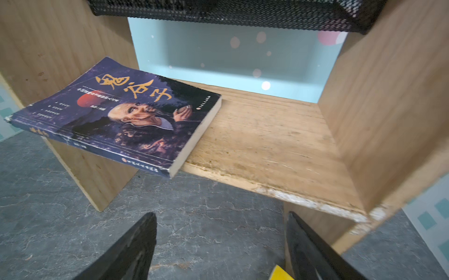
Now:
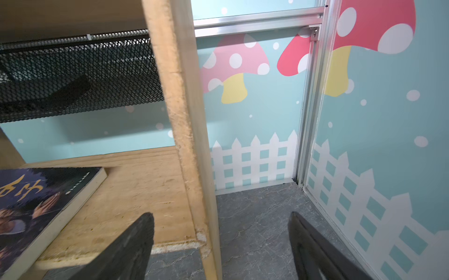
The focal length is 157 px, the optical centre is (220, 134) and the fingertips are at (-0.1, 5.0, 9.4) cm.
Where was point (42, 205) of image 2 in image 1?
[178, 112]
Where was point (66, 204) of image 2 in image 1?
[202, 118]
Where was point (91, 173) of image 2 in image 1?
[212, 97]
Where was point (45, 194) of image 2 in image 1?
[176, 103]
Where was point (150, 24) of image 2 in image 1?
out of view
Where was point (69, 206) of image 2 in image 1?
[204, 122]
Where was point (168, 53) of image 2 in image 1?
out of view
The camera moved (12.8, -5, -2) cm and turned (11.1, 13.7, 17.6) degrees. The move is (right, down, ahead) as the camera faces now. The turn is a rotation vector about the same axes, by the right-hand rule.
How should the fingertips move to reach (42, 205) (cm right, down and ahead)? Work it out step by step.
Match in image 1: (178, 112)
Lens distortion: small
With the camera's turn undone = (178, 112) rotated by (-11.1, -13.7, -17.6) degrees = (134, 163)
Parallax in x = 134 - 42 = 92 px
Pixels from centre = 134 - 220 = -86 px
Depth = (focal length * move right - pixels from centre * move ahead) / parallax = (157 * 12.8 - (-86) * (-2)) / 92 = (2009.6 - 172) / 92 = 1837.6 / 92 = 20.0 cm
Right of the camera: about -22.8 cm
Down from the camera: about 8.6 cm
Offset = (right, down, depth) - fingertips = (-22.8, 8.6, 20.0) - (-0.1, 5.0, 9.4) = (-22.7, 3.6, 10.6) cm
Would closing now pinch that exact spot? no
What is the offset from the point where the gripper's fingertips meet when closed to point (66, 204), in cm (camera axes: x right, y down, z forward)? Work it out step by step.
Match in image 1: (202, 118)
Lens distortion: small
With the camera's turn undone = (202, 118) rotated by (-11.1, -13.7, -17.6) degrees = (163, 161)
Parallax in x = 163 - 66 = 97 px
Pixels from centre = 163 - 220 = -57 px
Depth = (focal length * move right - pixels from centre * move ahead) / parallax = (157 * 12.8 - (-57) * (-2)) / 97 = (2009.6 - 114) / 97 = 1895.6 / 97 = 19.5 cm
Right of the camera: about -19.3 cm
Down from the camera: about 8.2 cm
Offset = (right, down, depth) - fingertips = (-19.3, 8.2, 19.5) - (-0.1, 5.0, 9.4) = (-19.2, 3.2, 10.1) cm
Would closing now pinch that exact spot? no
